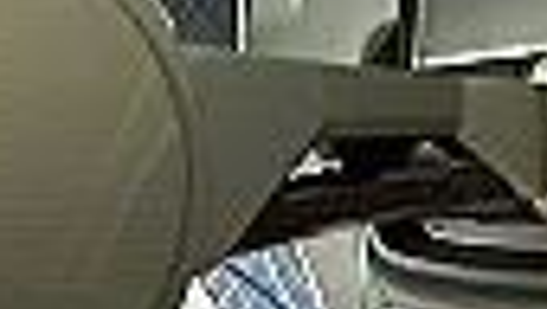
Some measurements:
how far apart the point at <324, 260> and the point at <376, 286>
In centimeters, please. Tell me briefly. That's roughly 6.3 centimetres.
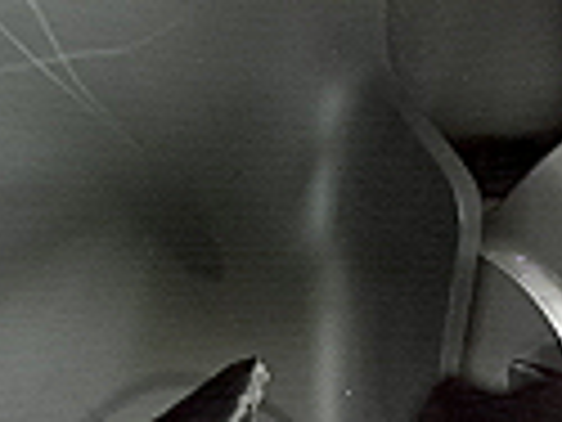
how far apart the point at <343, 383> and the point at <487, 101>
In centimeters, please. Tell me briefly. That's roughly 17.2 centimetres.
